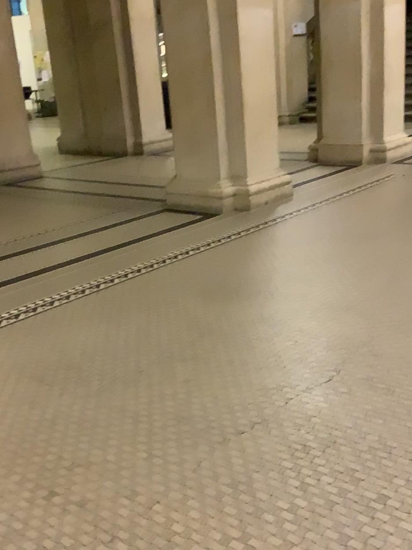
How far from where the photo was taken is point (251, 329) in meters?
3.62

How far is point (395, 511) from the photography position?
2.11m

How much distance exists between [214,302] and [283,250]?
43.4 inches

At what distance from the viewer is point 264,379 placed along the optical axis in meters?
3.07

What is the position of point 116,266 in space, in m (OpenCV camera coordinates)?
(-0.63, -0.06, 4.94)

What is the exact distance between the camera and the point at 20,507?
7.47 ft

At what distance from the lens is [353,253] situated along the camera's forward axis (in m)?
4.77

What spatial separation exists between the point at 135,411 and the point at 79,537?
2.63ft

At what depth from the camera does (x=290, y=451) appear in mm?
2479

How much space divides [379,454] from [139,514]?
33.3 inches

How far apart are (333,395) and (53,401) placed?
1187mm

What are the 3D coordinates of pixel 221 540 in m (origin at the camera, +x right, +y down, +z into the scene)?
(0.05, 0.78, 2.04)

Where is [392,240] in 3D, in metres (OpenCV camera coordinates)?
(1.33, -0.25, 4.98)

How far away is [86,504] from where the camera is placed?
2.27 metres

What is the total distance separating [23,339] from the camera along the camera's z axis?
12.3 feet

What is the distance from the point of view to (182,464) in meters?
2.46
